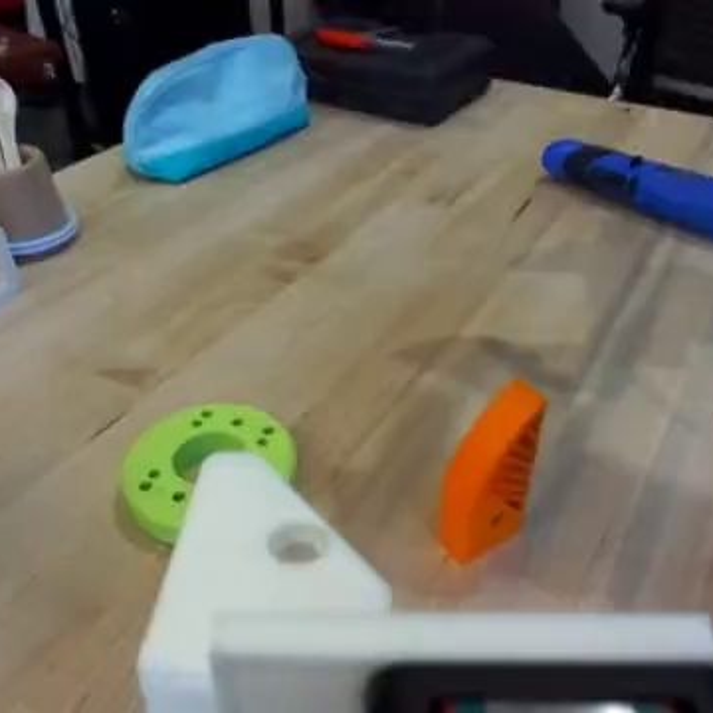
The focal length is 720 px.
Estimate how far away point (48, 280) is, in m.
0.54
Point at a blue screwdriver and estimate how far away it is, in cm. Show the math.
Position in the image: (680, 197)
Edge pixels: (652, 214), (669, 167)
Size in pixels = sqrt((669 - 652)**2 + (214 - 167)**2) = 50 px
Physical size ~ 4.0 cm
Depth = focal length * physical size / size in pixels = 720 * 4.0 / 50 = 57.6 cm
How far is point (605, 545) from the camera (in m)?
0.36
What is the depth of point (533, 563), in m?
0.35
